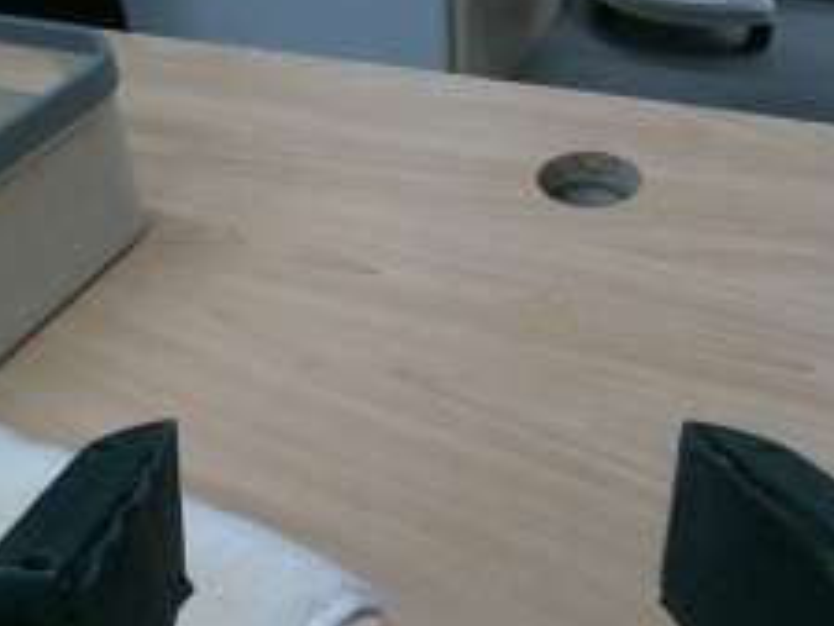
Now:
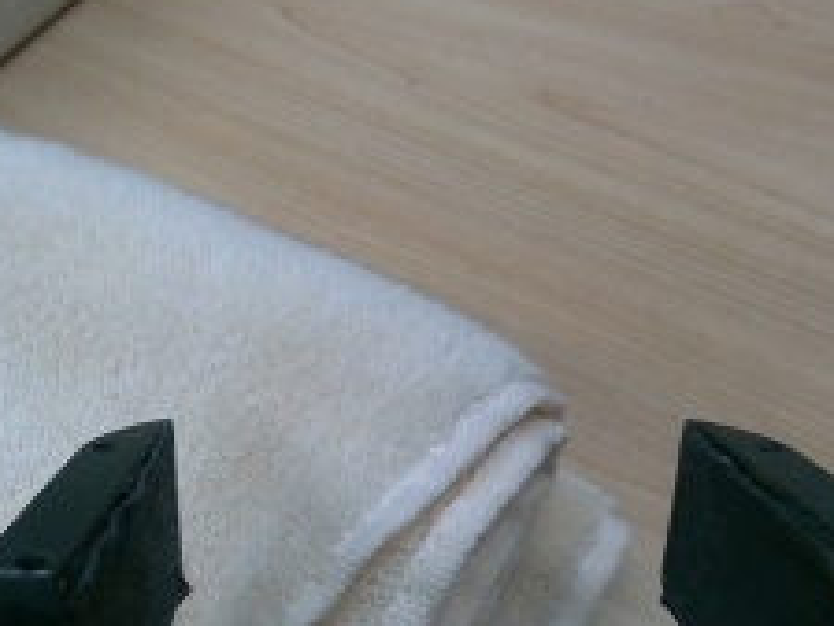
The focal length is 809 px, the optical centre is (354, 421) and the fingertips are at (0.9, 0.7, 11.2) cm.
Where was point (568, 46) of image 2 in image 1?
[417, 333]
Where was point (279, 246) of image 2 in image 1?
[202, 514]
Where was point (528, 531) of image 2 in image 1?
out of view
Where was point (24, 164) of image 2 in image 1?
[35, 465]
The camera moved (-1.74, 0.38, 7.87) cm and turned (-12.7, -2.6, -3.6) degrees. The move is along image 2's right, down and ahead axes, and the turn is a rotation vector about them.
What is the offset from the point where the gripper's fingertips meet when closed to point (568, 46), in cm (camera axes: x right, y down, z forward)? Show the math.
Match in image 1: (417, 333)
Lens distortion: small
Without the rotation = (417, 333) rotated by (12.7, 2.6, 3.6) degrees = (470, 149)
Shift in y = 149 - 46 = 103 px
Pixels from centre = 149 - 421 = -272 px
Depth = (focal length * move down - pixels from centre * move ahead) / shift = (809 * 0.38 - (-272) * 7.87) / 103 = (307.42 - (-2140.64)) / 103 = 2448.06 / 103 = 23.8 cm
Right of the camera = (x - centre x) * depth / focal length = (568 - 354) * 23.8 / 809 = 6.3 cm
Down from the camera = (y - centre y) * depth / focal length = (46 - 421) * 23.8 / 809 = -11.0 cm
From the fingertips = (right, down, depth) - fingertips = (6.3, -11.0, 23.8) - (0.9, 0.7, 11.2) = (5.4, -11.7, 12.6) cm
If I closed now, would that point be between the fingertips? no
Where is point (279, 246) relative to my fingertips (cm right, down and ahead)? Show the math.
Match in image 1: (202, 514)
Lens distortion: small
Without the rotation = (202, 514) rotated by (12.7, 2.6, 3.6) degrees = (240, 325)
Shift in y = 325 - 246 = 79 px
Pixels from centre = 325 - 421 = -96 px
Depth = (focal length * move down - pixels from centre * move ahead) / shift = (809 * 0.38 - (-96) * 7.87) / 79 = (307.42 - (-755.52)) / 79 = 1062.94 / 79 = 13.5 cm
Right of the camera = (x - centre x) * depth / focal length = (279 - 354) * 13.5 / 809 = -1.3 cm
Down from the camera = (y - centre y) * depth / focal length = (246 - 421) * 13.5 / 809 = -2.9 cm
From the fingertips = (right, down, depth) - fingertips = (-1.3, -2.9, 13.5) - (0.9, 0.7, 11.2) = (-2.2, -3.6, 2.3) cm
If I closed now, would that point be between the fingertips? no
